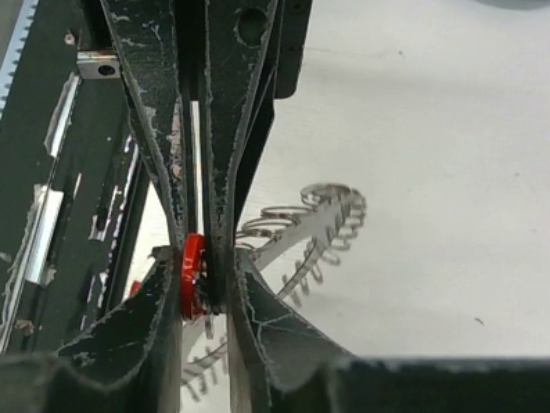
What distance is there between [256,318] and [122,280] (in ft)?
1.00

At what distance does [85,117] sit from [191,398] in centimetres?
22.4

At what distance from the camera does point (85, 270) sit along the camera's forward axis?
37.6 centimetres

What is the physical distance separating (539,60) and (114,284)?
0.37 meters

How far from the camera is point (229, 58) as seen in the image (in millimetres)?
133

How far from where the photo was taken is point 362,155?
41.8cm

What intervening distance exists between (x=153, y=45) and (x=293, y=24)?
2.07 inches

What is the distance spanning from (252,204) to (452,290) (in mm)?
152

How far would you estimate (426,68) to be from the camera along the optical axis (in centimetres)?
44.2

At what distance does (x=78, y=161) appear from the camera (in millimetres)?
398

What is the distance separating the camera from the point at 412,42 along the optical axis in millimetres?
448

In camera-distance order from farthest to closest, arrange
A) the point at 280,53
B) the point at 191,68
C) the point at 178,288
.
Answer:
the point at 280,53 > the point at 191,68 > the point at 178,288

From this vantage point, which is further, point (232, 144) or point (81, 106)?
point (81, 106)

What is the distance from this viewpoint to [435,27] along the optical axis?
0.45m

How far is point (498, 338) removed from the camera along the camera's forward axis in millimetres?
387

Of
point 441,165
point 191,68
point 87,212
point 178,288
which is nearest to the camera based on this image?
point 178,288

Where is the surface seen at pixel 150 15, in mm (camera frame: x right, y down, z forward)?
(-30, -46, 127)

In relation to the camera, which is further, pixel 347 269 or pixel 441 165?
pixel 441 165

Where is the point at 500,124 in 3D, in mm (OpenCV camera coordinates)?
(171, -63, 433)

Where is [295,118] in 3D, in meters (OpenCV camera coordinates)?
(0.015, -0.068, 0.423)

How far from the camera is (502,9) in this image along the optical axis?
46.2 cm

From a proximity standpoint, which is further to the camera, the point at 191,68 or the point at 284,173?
the point at 284,173
